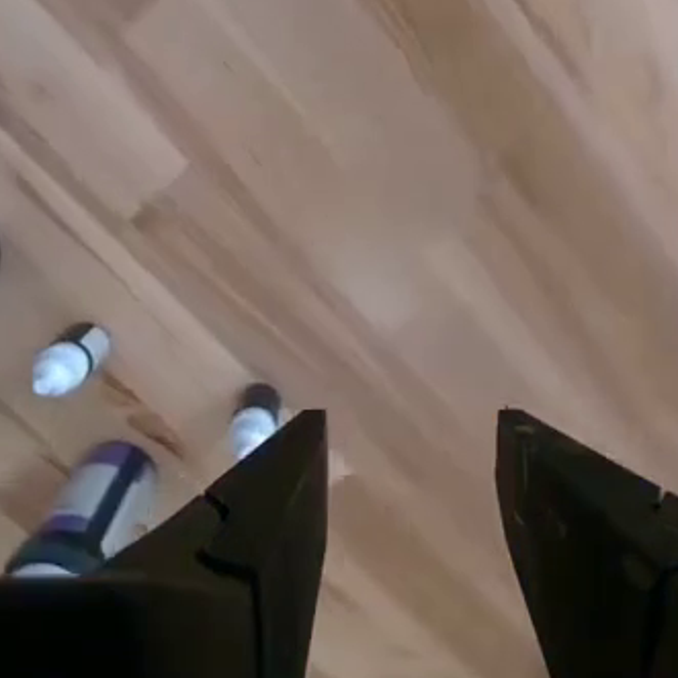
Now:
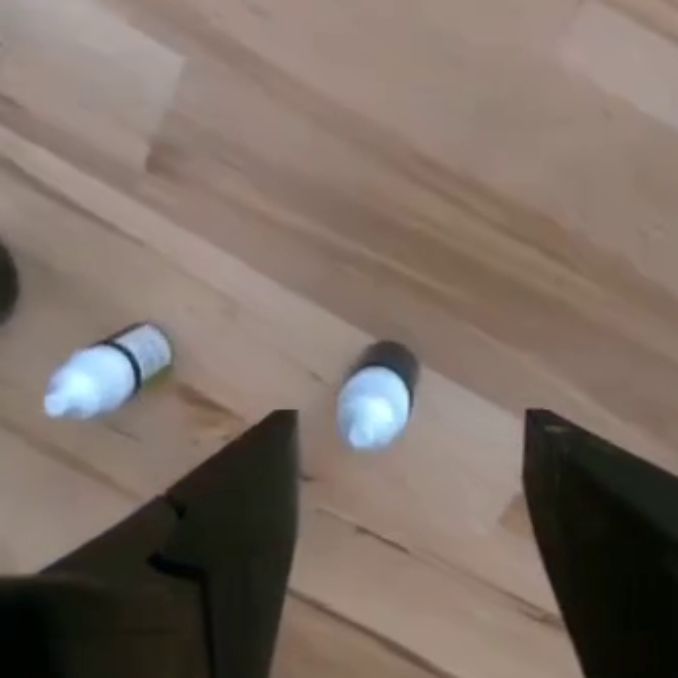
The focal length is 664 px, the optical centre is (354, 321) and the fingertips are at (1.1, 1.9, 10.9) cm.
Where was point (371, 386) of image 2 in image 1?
[254, 419]
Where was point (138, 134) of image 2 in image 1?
[134, 197]
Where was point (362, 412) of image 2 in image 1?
[247, 438]
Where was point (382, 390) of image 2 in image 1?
[260, 423]
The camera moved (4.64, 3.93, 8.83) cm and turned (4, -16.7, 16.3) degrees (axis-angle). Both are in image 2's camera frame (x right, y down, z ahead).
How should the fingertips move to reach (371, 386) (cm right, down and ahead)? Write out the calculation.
Match in image 1: (254, 419)
Lens distortion: small
With the camera's turn undone = (254, 419) rotated by (-4, 16.7, -16.3) degrees = (485, 464)
Disparity in x = 485 - 371 = 114 px
Pixels from centre = 485 - 354 = 131 px
Depth = (focal length * move right - pixels from centre * move ahead) / disparity = (664 * 4.64 - 131 * 8.83) / 114 = (3080.96 - 1156.73) / 114 = 1924.23 / 114 = 16.9 cm
Right of the camera = (x - centre x) * depth / focal length = (371 - 354) * 16.9 / 664 = 0.4 cm
Down from the camera = (y - centre y) * depth / focal length = (386 - 321) * 16.9 / 664 = 1.7 cm
From the fingertips = (right, down, depth) - fingertips = (0.4, 1.7, 16.9) - (1.1, 1.9, 10.9) = (-0.7, -0.2, 6.0) cm
Between the fingers? no
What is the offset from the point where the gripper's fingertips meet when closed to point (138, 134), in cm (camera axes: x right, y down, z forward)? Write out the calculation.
Match in image 1: (134, 197)
Lens distortion: small
With the camera's turn undone = (134, 197) rotated by (-4, 16.7, -16.3) degrees = (316, 286)
Disparity in x = 316 - 138 = 178 px
Pixels from centre = 316 - 354 = -38 px
Depth = (focal length * move right - pixels from centre * move ahead) / disparity = (664 * 4.64 - (-38) * 8.83) / 178 = (3080.96 - (-335.54)) / 178 = 3416.5 / 178 = 19.2 cm
Right of the camera = (x - centre x) * depth / focal length = (138 - 354) * 19.2 / 664 = -6.2 cm
Down from the camera = (y - centre y) * depth / focal length = (134 - 321) * 19.2 / 664 = -5.4 cm
From the fingertips = (right, down, depth) - fingertips = (-6.2, -5.4, 19.2) - (1.1, 1.9, 10.9) = (-7.3, -7.3, 8.3) cm
Between the fingers? no
